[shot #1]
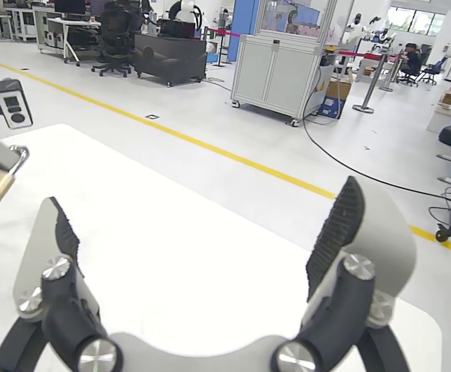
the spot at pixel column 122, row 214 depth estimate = 497 mm.
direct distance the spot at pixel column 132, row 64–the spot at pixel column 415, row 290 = 4803 mm.
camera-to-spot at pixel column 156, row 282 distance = 389 mm.
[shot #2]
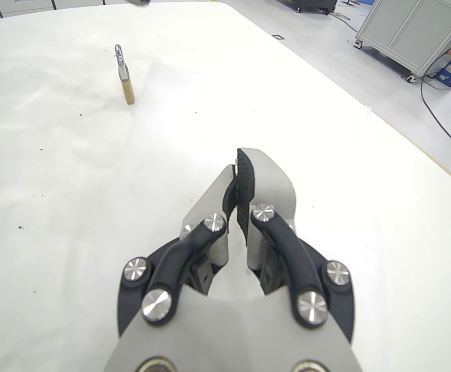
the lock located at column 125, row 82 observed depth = 240 mm.
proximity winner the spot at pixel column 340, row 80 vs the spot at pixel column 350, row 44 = The spot at pixel column 340, row 80.
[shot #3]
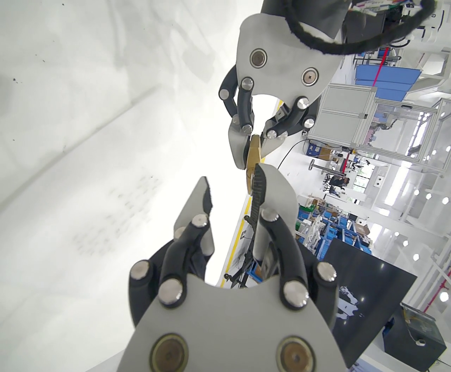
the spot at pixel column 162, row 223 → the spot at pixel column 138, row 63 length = 263 mm.
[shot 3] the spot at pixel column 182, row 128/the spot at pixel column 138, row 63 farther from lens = The spot at pixel column 182, row 128.
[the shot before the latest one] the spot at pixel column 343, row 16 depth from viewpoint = 3520 mm.
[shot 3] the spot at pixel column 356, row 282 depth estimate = 1729 mm.
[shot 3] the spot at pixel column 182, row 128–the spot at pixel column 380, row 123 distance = 3465 mm.
